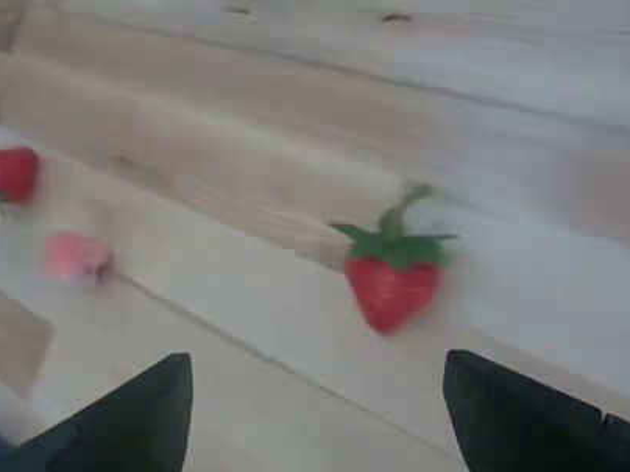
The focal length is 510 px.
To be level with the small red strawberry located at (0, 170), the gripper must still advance 6.9 in.
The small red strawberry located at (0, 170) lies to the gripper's left.
